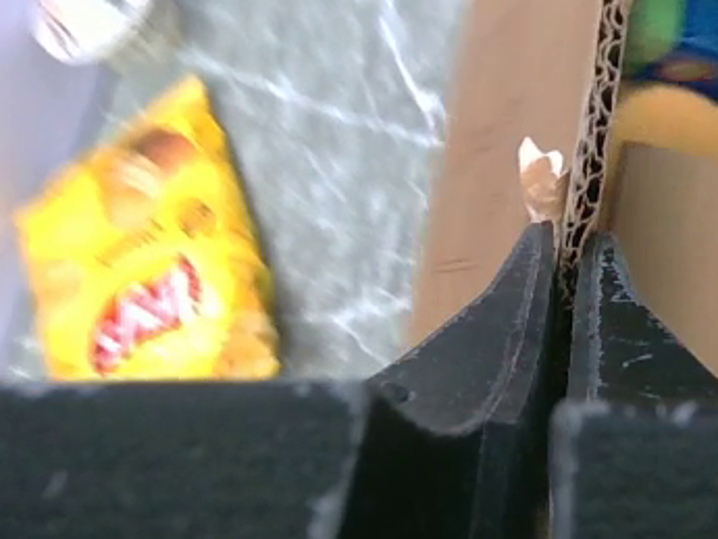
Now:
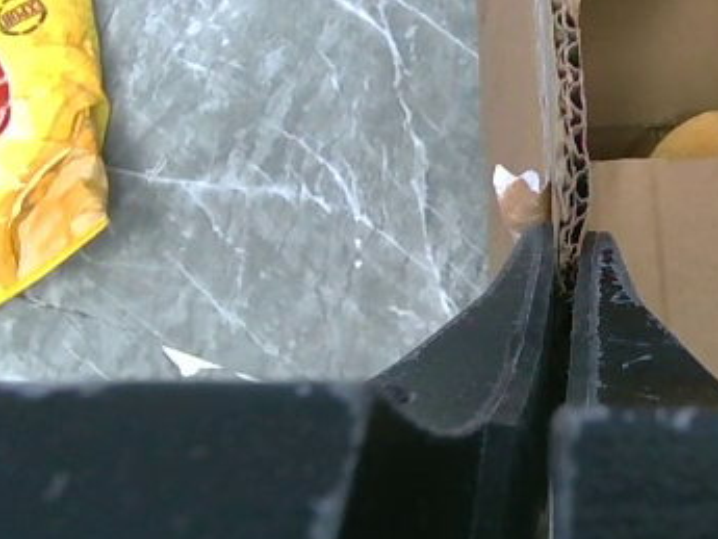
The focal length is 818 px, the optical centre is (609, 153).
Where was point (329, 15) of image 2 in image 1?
[412, 153]
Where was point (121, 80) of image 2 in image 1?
[275, 247]
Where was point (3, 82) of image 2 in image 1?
[194, 273]
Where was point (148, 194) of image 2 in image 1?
[310, 332]
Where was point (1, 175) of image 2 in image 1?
[207, 344]
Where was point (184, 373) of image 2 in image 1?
hidden
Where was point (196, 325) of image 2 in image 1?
hidden
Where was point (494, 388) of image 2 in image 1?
on the gripper
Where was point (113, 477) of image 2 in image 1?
on the gripper
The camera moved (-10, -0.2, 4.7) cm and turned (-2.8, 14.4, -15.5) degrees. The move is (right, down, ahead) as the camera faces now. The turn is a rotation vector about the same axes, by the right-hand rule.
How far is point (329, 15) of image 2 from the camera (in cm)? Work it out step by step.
Match in image 1: (412, 153)
Lens distortion: small
Without the rotation = (412, 153) rotated by (2.8, -14.4, 15.5) degrees = (191, 24)
Shift in x = 191 − 329 = -138 px
Pixels from centre = 191 − 609 = -418 px
Depth = (focal length × move right − pixels from centre × move ahead) / shift = (818 × (-10) − (-418) × 4.7) / (-138) = (-8180 − (-1964.6)) / (-138) = -6215.4 / (-138) = 45.0 cm
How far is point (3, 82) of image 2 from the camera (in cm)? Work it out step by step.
Match in image 1: (194, 273)
Lens distortion: too large to triangulate
Depth ≈ 39.4 cm
